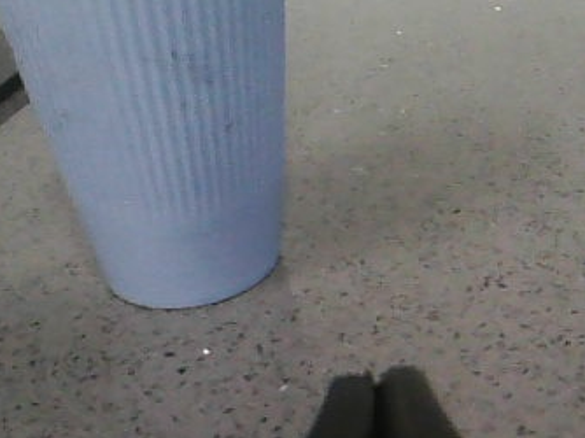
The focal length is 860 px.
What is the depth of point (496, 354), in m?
0.230
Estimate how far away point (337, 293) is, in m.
0.259
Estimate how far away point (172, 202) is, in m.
0.232
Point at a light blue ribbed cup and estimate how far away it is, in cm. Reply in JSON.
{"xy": [151, 98], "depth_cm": 21.5}
